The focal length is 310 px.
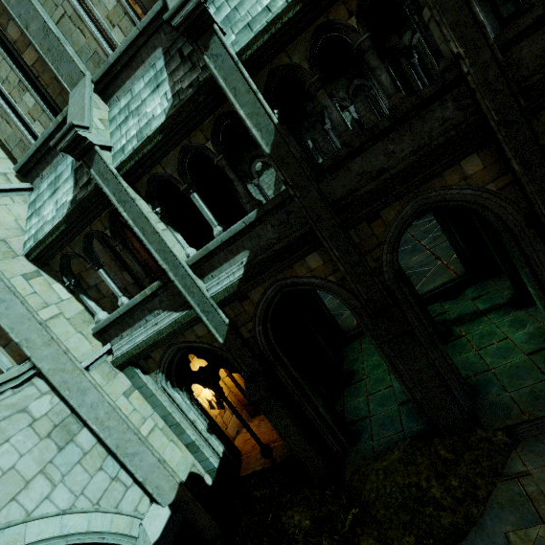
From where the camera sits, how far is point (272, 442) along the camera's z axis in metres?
9.27

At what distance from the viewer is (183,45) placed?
6270 mm

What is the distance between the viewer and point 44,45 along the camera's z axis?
7094 mm

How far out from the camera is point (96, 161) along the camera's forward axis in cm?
627

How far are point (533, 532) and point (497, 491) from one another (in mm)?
717

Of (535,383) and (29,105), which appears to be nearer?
(535,383)

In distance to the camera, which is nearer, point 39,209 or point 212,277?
point 212,277

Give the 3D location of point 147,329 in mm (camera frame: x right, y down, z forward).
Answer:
(-3001, 1392, 7515)

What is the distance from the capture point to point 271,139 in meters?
5.44

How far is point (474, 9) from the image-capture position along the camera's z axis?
4293 mm

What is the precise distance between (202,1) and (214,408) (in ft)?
33.3

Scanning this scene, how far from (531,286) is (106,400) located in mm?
9074

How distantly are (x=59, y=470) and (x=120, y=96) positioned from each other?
26.8ft

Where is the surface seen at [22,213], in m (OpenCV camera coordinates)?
(-6.43, -1.53, 8.06)

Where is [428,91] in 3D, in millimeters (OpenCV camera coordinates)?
(2501, -2890, 4810)

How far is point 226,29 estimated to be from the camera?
5543 mm

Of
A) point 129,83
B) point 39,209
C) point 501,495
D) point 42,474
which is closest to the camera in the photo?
point 501,495

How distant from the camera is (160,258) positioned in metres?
6.66

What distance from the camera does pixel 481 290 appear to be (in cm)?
997

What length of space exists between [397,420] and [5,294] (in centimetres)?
927

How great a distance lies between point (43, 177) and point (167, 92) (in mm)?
4819

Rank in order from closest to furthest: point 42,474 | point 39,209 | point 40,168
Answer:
point 42,474, point 39,209, point 40,168

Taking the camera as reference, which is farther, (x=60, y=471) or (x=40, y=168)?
(x=40, y=168)
